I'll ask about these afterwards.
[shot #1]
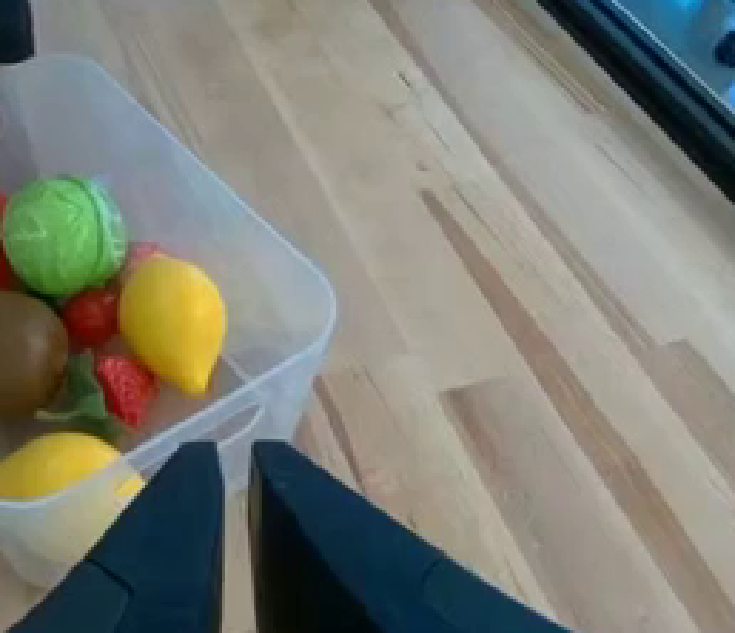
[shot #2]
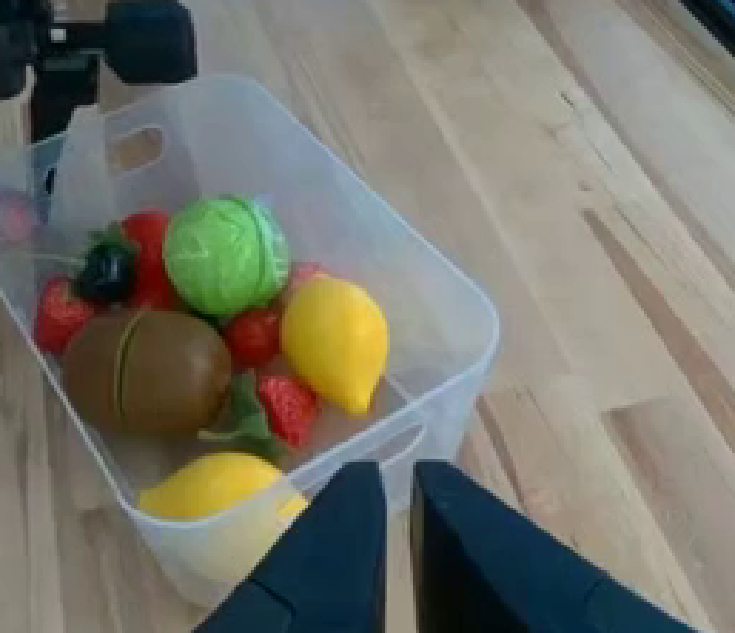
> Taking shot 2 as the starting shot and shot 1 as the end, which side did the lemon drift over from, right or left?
right
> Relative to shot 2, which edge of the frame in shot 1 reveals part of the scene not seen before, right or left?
right
